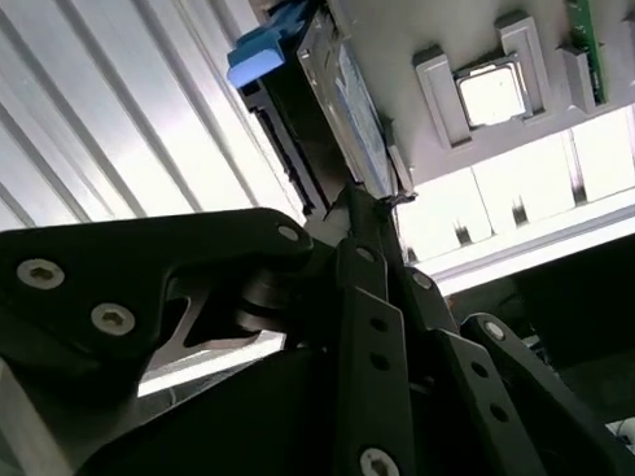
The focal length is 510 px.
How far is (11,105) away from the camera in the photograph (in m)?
0.325

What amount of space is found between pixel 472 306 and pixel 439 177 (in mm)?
1164

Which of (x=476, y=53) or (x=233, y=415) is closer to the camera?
(x=233, y=415)

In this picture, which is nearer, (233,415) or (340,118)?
(233,415)

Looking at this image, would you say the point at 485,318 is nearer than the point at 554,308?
Yes

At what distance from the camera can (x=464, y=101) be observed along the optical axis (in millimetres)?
296

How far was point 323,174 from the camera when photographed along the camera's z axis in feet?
0.559

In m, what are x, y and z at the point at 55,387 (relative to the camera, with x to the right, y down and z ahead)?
(-0.036, 0.021, 0.070)

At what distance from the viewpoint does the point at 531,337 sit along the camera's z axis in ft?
3.778

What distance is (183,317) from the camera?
0.097 m

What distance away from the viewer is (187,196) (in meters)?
0.352

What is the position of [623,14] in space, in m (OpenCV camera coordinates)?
(0.164, -0.119, 0.273)

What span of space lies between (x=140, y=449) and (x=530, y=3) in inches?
11.53

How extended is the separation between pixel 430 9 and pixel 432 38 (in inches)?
0.57

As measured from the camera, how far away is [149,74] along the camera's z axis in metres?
0.311

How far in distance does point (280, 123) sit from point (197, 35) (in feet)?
0.552

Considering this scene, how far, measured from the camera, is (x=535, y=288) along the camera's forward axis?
1.252 metres

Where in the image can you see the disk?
(333, 75)
